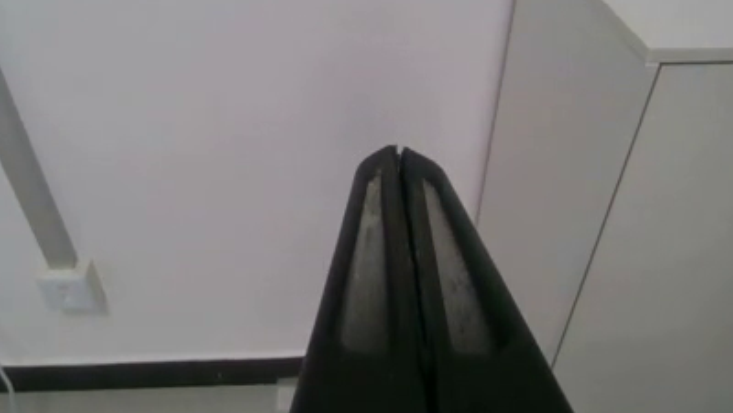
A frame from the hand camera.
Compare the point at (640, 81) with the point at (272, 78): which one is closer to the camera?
point at (640, 81)
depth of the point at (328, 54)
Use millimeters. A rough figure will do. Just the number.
700
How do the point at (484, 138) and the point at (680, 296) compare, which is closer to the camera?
point at (680, 296)
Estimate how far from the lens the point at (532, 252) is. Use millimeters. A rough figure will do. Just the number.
642
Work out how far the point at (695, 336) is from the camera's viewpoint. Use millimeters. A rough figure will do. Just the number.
602
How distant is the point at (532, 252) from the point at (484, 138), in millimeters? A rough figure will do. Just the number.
209
